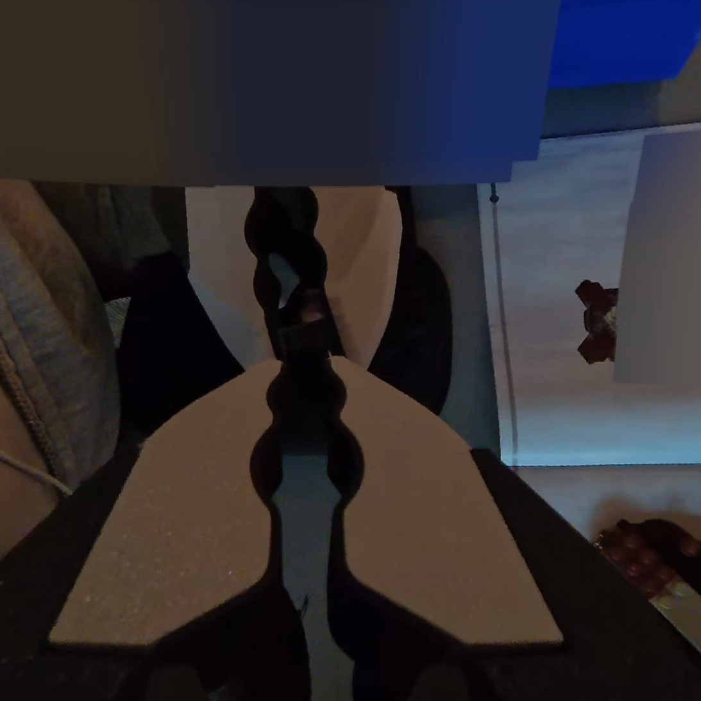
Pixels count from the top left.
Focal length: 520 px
How far is the printed instruction sheet near [564, 421] from me, looking through this camera?
Answer:
0.253 m.
Am I right that the point at [285, 333] is closer to the camera than the point at [501, 480], or not?
Answer:
No.
Tell me the distance from the viewpoint to the point at [159, 481].
Answer:
0.083 m.
For this image, determine the depth of the point at [573, 156].
Answer:
0.321 m.
The printed instruction sheet near [564, 421] is how far from the point at [501, 480]?
Answer:
0.183 m.
